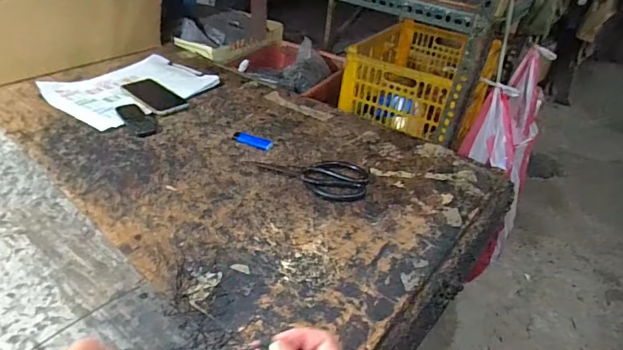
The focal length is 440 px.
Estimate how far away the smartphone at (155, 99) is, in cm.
95.7
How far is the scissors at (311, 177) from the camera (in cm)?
74.8
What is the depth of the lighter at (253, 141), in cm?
84.4
